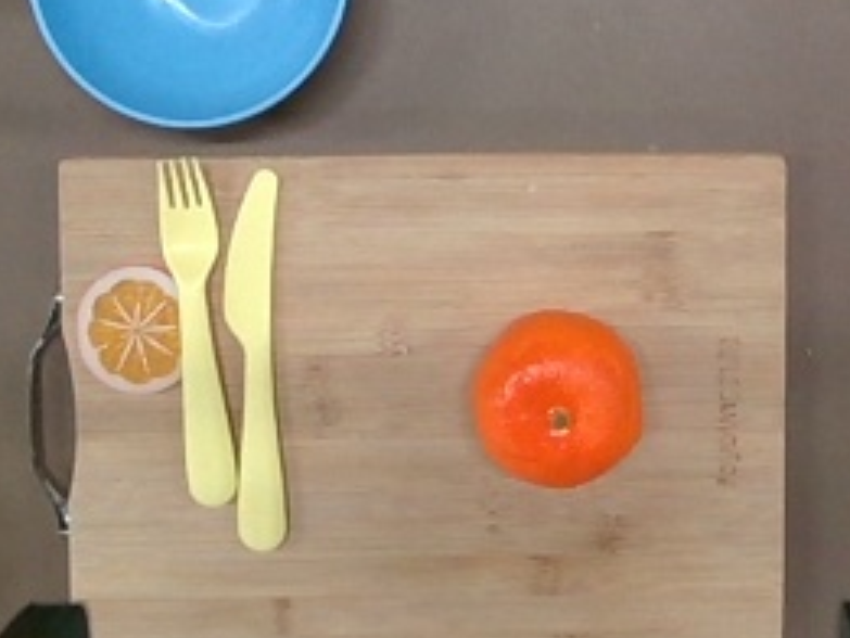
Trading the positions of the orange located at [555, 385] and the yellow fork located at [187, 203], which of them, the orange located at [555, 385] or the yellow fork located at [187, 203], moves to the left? the orange
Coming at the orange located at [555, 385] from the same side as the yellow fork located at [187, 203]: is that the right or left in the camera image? left
